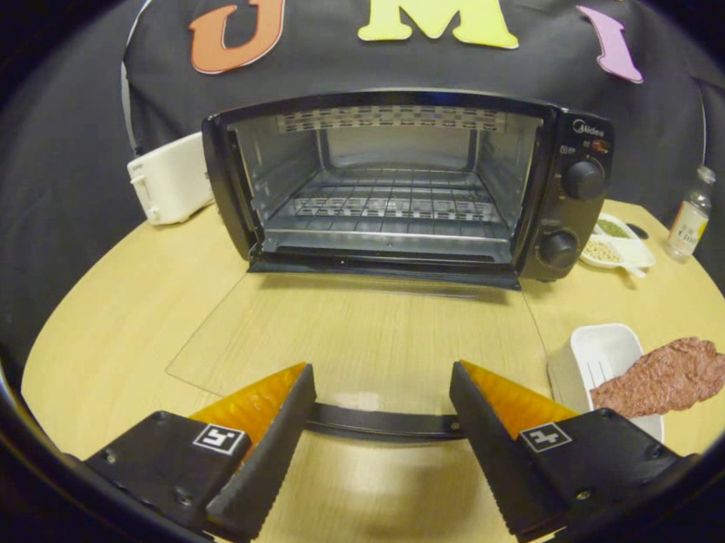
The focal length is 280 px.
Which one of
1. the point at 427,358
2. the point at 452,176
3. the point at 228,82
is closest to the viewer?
the point at 427,358

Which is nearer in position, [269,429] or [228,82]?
[269,429]

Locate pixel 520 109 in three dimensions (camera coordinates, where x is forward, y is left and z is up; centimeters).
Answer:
(14.0, -10.9, 13.1)

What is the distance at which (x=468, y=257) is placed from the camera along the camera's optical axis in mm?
246

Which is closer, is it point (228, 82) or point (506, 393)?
point (506, 393)

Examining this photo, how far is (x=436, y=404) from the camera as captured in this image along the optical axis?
171 mm

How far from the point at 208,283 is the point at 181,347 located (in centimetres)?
10.2

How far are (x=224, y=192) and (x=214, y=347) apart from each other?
162mm

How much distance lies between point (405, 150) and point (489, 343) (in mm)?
319

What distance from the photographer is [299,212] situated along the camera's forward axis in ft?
1.074

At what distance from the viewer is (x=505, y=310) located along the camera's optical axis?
0.229 meters

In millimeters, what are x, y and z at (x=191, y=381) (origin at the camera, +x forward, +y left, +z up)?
(191, 151, -111)

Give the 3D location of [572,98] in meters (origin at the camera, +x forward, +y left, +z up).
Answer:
(0.360, -0.464, 0.446)

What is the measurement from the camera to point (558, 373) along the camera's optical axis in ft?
0.504

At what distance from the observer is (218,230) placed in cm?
39.9

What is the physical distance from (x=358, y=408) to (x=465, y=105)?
0.254 meters

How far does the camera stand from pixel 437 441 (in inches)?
5.80

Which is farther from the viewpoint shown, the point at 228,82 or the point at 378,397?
the point at 228,82

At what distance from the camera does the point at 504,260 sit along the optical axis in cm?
23.4

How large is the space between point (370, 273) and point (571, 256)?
18.6 centimetres

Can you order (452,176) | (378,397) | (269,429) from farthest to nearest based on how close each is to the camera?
1. (452,176)
2. (378,397)
3. (269,429)

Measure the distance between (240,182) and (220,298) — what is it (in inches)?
5.50

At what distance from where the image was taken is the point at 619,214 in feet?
1.187
